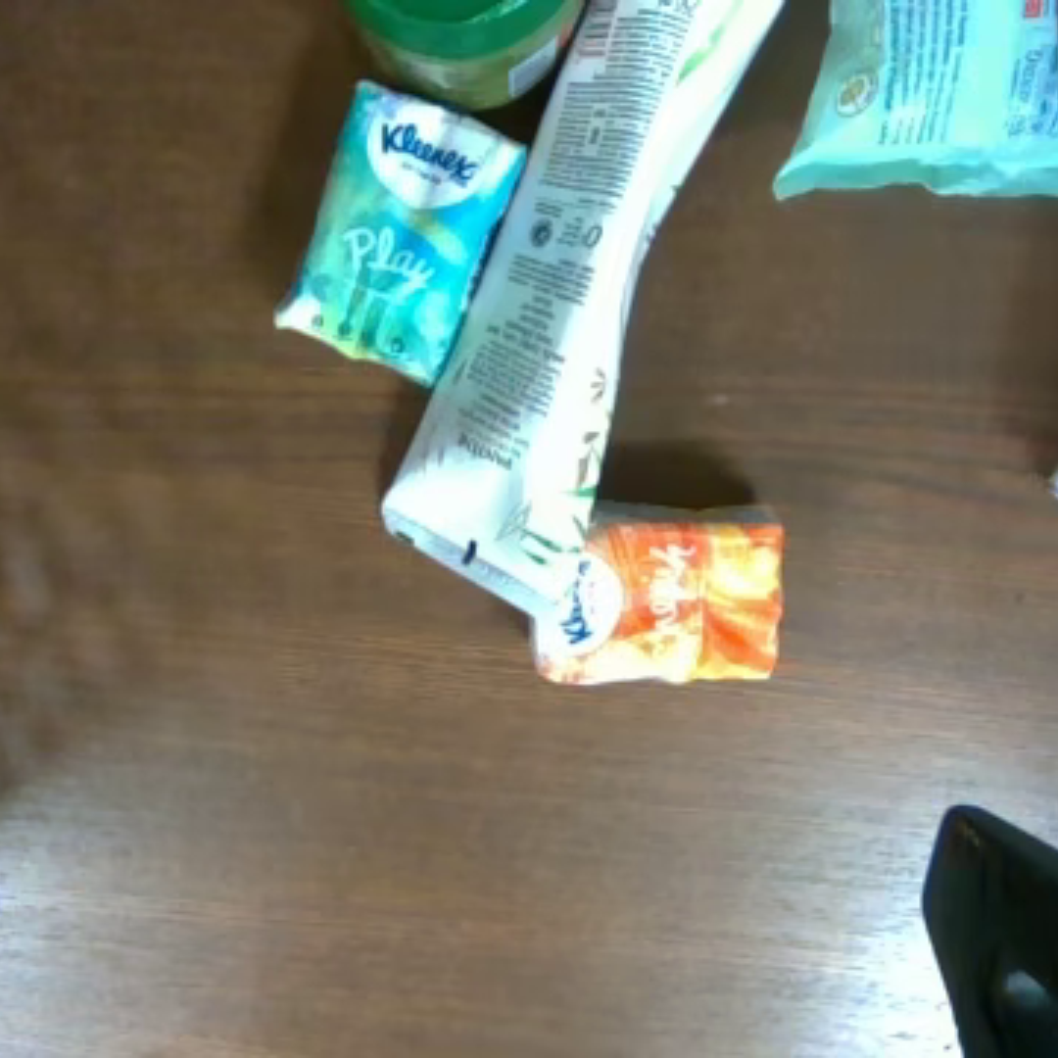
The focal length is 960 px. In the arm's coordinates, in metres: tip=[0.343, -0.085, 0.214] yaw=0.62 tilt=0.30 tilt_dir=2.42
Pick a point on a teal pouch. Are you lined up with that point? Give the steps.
Teal pouch: pixel (941, 113)
Going straight down, the gripper lands at: (506, 544)
Offset right in the picture ≈ 0.110 m
Offset up in the picture ≈ 0.118 m
Picture right, in the arm's axes = (cos(yaw), sin(yaw)) = (cos(0.62), sin(0.62)) = (0.814, 0.581)
Picture up, in the arm's axes = (-sin(yaw), cos(yaw)) = (-0.581, 0.814)
Move = offset right × picture right + offset up × picture up = 0.110 × (0.814, 0.581) + 0.118 × (-0.581, 0.814) = (0.021, 0.160) m
New position = tip + move = (0.343, -0.085) + (0.021, 0.160) = (0.364, 0.075) m
Length of the move = √(0.021² + 0.160²) = 0.161 m
Lined up (within 0.02 m)? 0.161 ≥ 0.02, so no
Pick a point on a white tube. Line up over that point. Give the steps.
White tube: pixel (498, 480)
Going straight down, the gripper lands at: (506, 544)
Offset right in the picture ≈ -0.003 m
Offset up in the picture ≈ 0.020 m
Picture right, in the arm's axes = (cos(yaw), sin(yaw)) = (cos(0.62), sin(0.62)) = (0.814, 0.581)
Picture up, in the arm's axes = (-sin(yaw), cos(yaw)) = (-0.581, 0.814)
Move = offset right × picture right + offset up × picture up = -0.003 × (0.814, 0.581) + 0.020 × (-0.581, 0.814) = (-0.014, 0.015) m
New position = tip + move = (0.343, -0.085) + (-0.014, 0.015) = (0.329, -0.070) m
Length of the move = √((-0.014)² + 0.015²) = 0.021 m
Lined up already (within 0.02 m)? 0.021 ≥ 0.02, so no
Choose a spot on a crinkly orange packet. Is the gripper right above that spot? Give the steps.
Crinkly orange packet: pixel (668, 615)
Going straight down, the gripper lands at: (506, 544)
Offset right in the picture ≈ 0.050 m
Offset up in the picture ≈ -0.023 m
Picture right, in the arm's axes = (cos(yaw), sin(yaw)) = (cos(0.62), sin(0.62)) = (0.814, 0.581)
Picture up, in the arm's axes = (-sin(yaw), cos(yaw)) = (-0.581, 0.814)
Move = offset right × picture right + offset up × picture up = 0.050 × (0.814, 0.581) + (-0.023) × (-0.581, 0.814) = (0.054, 0.010) m
New position = tip + move = (0.343, -0.085) + (0.054, 0.010) = (0.397, -0.075) m
Length of the move = √(0.054² + 0.010²) = 0.055 m
Lined up (within 0.02 m)? 0.055 ≥ 0.02, so no
